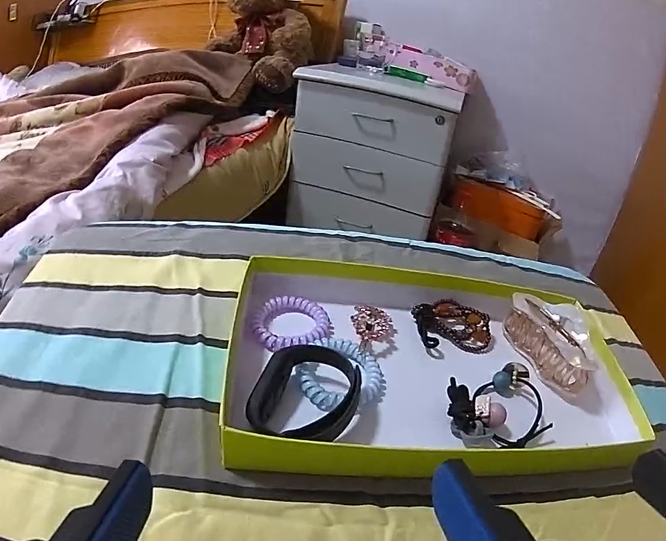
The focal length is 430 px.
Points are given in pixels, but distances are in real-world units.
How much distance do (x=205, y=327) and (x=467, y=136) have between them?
1301mm

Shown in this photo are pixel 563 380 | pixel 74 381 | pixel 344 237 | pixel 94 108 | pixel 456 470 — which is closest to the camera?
pixel 456 470

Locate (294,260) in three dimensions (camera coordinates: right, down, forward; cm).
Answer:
(-2.7, -0.7, 30.3)

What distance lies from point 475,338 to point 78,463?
0.279 metres

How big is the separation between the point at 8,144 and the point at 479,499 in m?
1.141

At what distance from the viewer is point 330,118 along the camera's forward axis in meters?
1.011

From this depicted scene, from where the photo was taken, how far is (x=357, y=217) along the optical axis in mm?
1126

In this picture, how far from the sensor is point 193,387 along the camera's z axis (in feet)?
0.754

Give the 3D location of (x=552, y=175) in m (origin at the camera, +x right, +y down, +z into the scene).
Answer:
(0.749, -0.352, 1.304)

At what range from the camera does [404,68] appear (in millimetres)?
1134

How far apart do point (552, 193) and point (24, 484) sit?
154.3 cm

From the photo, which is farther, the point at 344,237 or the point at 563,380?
the point at 344,237

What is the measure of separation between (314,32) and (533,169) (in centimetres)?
84.1

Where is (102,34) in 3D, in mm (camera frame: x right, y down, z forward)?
(-973, -1130, 1504)

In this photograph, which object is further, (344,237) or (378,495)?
(344,237)

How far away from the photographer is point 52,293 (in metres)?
0.282

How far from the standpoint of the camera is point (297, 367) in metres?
0.246

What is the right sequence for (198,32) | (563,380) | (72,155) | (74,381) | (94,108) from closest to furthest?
(74,381), (563,380), (72,155), (94,108), (198,32)

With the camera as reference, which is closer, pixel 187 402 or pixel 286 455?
pixel 286 455

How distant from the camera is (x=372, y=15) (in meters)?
1.262

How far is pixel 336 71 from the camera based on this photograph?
3.377 feet

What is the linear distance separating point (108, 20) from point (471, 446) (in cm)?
205.2

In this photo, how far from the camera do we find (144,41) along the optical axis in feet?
4.880
